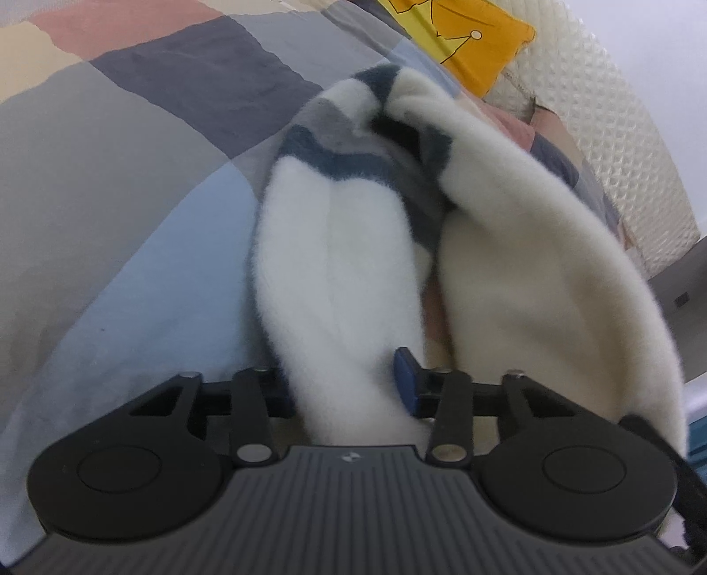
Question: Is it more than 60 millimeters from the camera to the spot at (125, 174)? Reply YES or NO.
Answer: YES

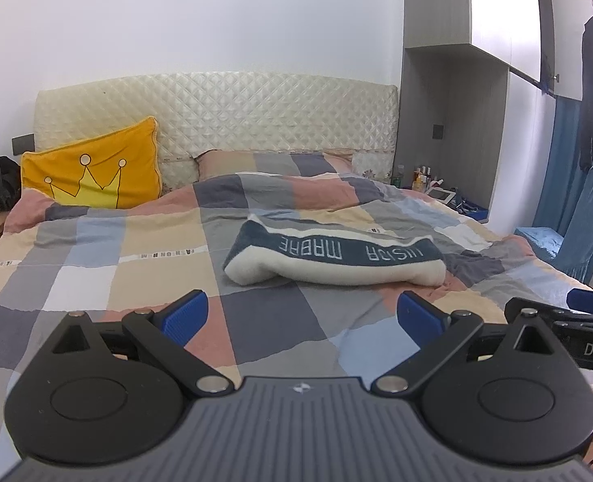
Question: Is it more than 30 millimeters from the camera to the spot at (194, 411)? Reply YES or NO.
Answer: YES

